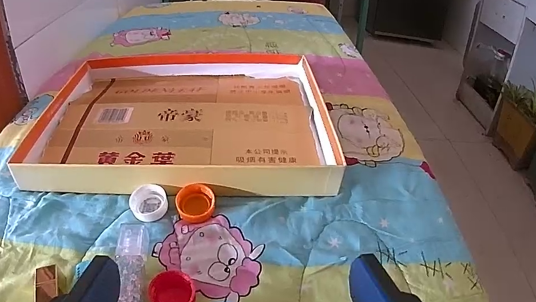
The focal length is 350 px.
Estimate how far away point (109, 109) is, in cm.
38.8
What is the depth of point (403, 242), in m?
0.255
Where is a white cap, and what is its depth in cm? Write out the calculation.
Pixel: (150, 199)
Edges: (132, 211), (166, 194)
Span in pixels = √((166 − 132)² + (211 − 194)²) = 38 px
Physical span ≈ 3.2 cm
Distance = focal length × physical span ÷ span in pixels = 350 × 3.2 ÷ 38 = 29.5 cm
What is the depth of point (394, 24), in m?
2.107
